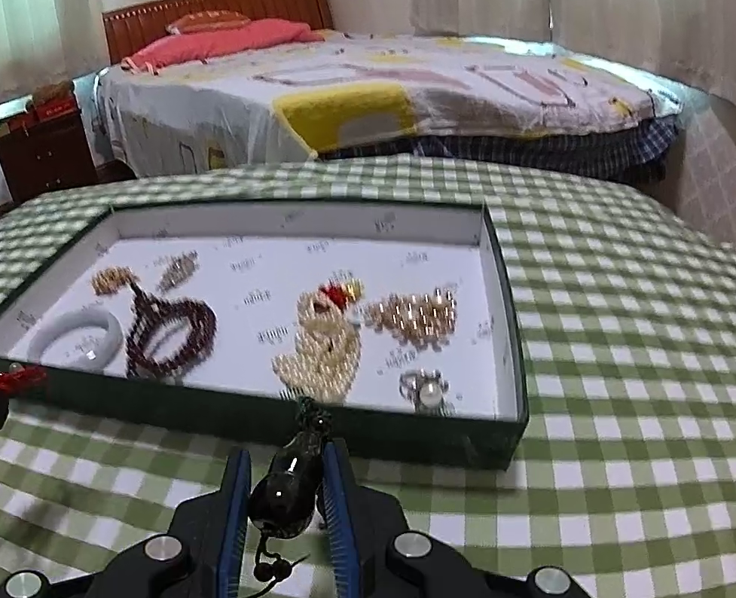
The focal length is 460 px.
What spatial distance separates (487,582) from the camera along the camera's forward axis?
71 mm

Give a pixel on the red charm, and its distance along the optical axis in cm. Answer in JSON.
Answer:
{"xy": [16, 379], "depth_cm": 13.9}

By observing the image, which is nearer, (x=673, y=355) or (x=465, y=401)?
(x=465, y=401)

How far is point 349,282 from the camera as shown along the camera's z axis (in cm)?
29.7

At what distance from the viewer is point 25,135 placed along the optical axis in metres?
1.554

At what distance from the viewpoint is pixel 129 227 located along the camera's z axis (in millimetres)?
376

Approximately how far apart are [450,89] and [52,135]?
6.051 ft

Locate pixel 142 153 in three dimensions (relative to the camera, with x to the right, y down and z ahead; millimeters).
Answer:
(-675, -471, 1263)

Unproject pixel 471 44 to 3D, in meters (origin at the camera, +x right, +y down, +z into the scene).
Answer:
(0.444, -0.993, 1.588)

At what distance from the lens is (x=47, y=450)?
0.187 meters

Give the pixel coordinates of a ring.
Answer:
(423, 389)

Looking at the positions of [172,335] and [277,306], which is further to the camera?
[277,306]

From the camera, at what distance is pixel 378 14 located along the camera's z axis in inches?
87.52

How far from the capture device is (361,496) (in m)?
0.092

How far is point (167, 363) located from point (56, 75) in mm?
2357

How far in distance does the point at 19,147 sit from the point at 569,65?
2.204m

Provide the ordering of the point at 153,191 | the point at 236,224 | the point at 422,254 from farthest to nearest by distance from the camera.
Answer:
the point at 153,191 > the point at 236,224 > the point at 422,254

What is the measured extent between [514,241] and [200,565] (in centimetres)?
34.3

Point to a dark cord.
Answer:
(288, 492)

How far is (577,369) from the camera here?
0.792ft
